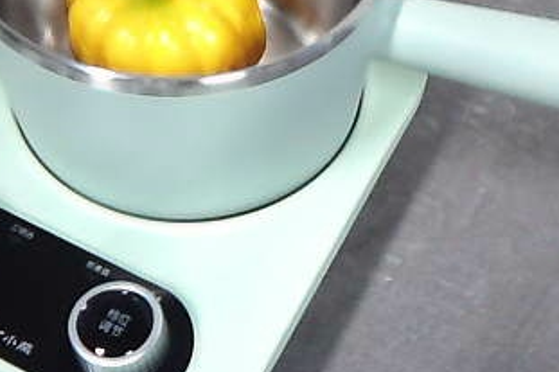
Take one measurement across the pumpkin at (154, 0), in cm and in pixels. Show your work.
Actual span ≈ 7.6 cm
Endpoints: (65, 0), (257, 0)
Span in pixels = 257 - 65 = 192 px
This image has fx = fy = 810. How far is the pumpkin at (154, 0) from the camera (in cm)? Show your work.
Depth = focal length · actual span / span in pixels = 810 · 7.6 / 192 = 32.1 cm
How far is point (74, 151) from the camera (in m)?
0.300
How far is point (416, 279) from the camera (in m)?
0.380
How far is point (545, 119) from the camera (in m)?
0.431
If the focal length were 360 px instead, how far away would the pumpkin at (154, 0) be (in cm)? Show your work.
Depth = focal length · actual span / span in pixels = 360 · 7.6 / 192 = 14.2 cm
